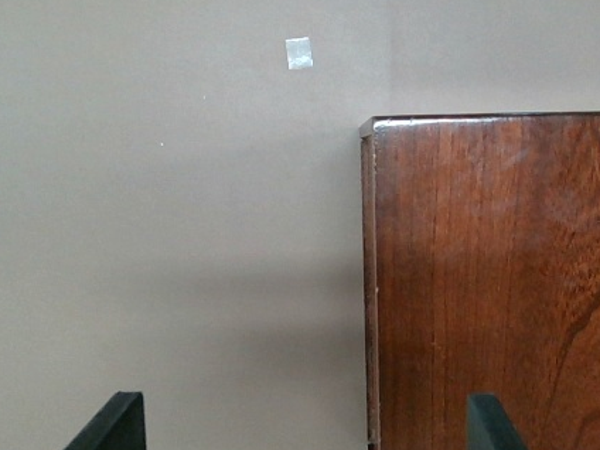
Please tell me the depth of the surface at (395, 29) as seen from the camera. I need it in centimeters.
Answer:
53.7
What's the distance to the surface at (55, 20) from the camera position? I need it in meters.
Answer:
0.555
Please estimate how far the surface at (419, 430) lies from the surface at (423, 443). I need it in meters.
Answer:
0.010
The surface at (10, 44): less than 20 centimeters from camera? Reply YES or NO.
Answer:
NO
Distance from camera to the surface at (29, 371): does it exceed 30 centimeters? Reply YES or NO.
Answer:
YES
